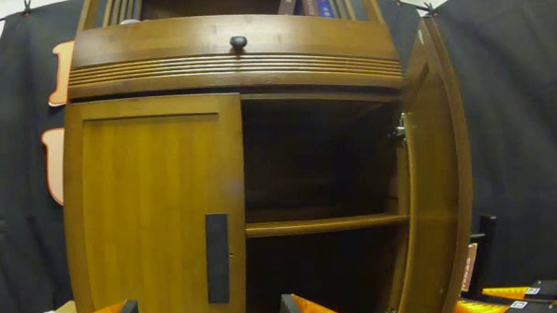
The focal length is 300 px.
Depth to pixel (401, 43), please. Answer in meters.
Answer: 1.205
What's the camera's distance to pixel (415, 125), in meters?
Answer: 0.470
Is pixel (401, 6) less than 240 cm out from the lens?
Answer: yes
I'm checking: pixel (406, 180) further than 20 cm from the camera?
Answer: yes
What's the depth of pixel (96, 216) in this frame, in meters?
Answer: 0.407
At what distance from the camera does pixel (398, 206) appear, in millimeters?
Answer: 531
